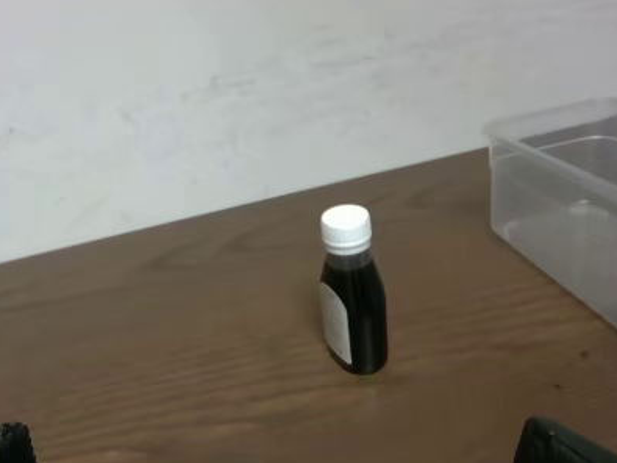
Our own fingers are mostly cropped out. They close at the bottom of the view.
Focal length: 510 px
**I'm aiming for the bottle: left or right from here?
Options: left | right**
right

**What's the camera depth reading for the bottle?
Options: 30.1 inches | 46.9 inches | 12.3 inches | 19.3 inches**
12.3 inches

